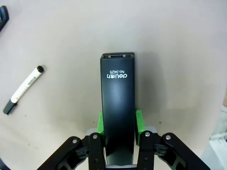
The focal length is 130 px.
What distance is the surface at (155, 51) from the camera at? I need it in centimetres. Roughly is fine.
Estimated at 13 centimetres.
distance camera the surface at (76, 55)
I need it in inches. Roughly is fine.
That's 5 inches.
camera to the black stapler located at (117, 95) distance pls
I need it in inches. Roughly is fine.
It's roughly 4 inches from the lens.
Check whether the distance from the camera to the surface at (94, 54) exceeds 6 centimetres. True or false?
true
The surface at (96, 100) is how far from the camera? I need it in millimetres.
Its depth is about 155 millimetres.
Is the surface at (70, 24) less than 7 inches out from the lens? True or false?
true
